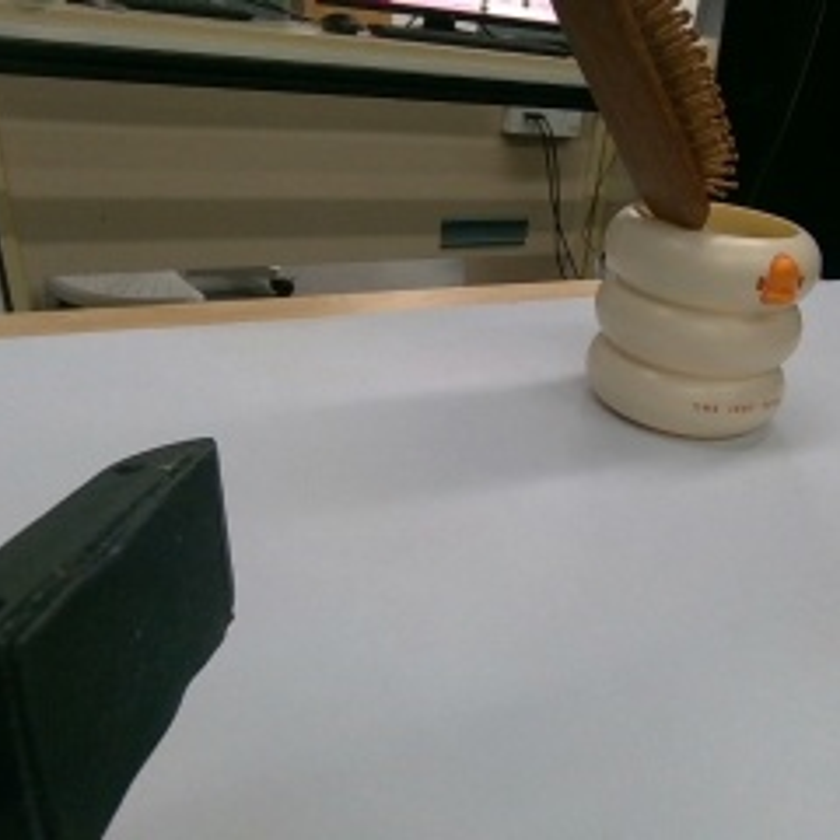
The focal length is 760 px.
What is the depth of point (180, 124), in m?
1.31
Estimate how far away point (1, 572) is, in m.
0.06
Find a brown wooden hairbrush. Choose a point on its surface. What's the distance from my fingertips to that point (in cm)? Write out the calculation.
Where the fingertips would meet: at (570, 470), depth ~ 11.4 cm
Brown wooden hairbrush: at (635, 43), depth ~ 28.9 cm
Forward = object depth - fingertip depth = 28.9 - 11.4 = 17.5 cm
Right of the fingertips ~ 4.0 cm
Down from the fingertips ~ -15.1 cm
Straight-line distance = sqrt(forward**2 + right**2 + down**2) = sqrt(17.5**2 + 4.0**2 + (-15.1)**2) = 23.5 cm
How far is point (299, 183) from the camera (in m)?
1.45
